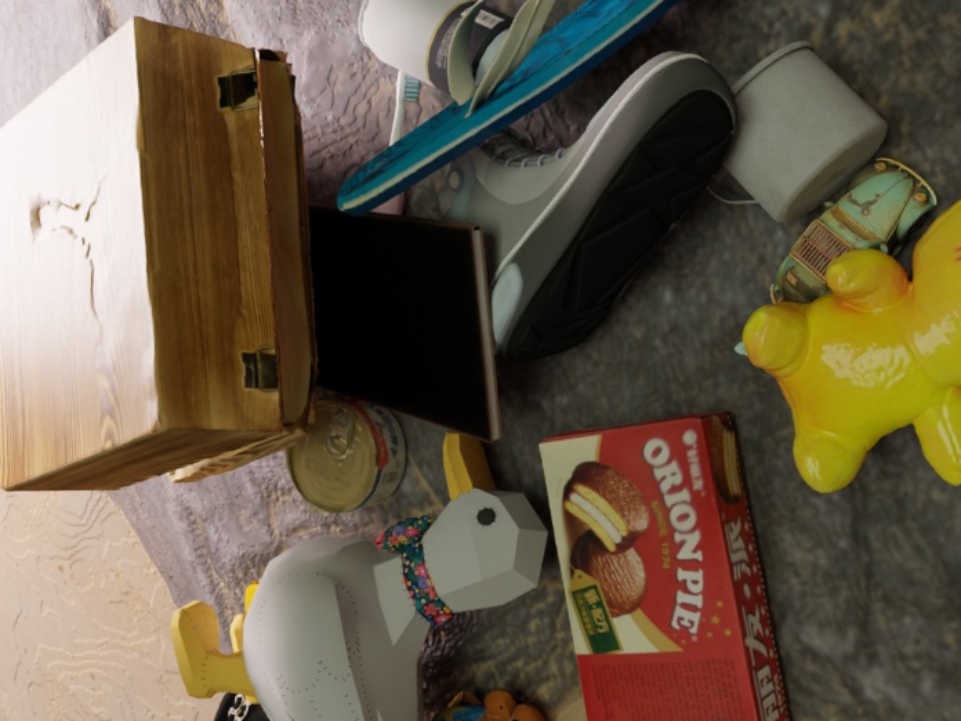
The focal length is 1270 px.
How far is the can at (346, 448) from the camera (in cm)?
94.7
